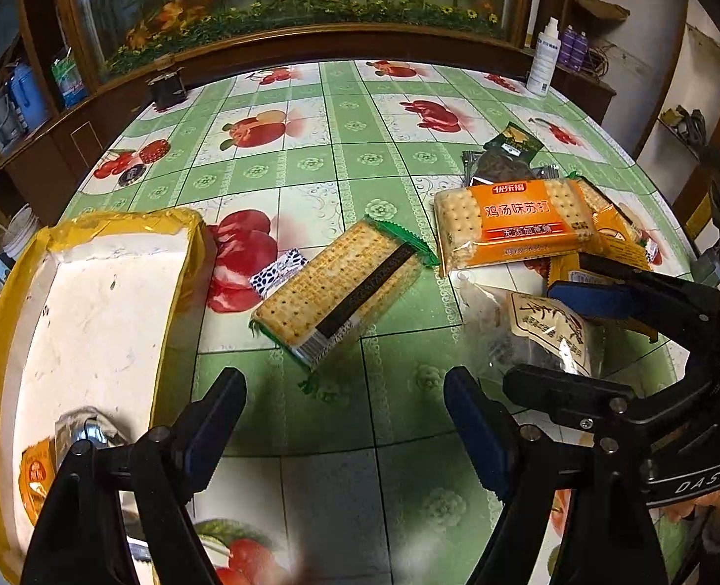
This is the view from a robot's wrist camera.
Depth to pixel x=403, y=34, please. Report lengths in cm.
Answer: Depth: 82.6 centimetres.
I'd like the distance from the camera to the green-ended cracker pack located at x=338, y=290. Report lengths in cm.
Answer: That's 15.6 centimetres.
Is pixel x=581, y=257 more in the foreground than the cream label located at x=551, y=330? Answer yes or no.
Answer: no
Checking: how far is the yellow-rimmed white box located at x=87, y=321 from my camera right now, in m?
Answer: I'd estimate 0.155 metres.
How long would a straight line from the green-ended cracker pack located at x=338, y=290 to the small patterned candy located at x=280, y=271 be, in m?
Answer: Just about 0.038 metres.
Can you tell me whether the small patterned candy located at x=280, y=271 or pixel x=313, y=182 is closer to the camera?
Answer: It looks like the small patterned candy located at x=280, y=271 is nearer.
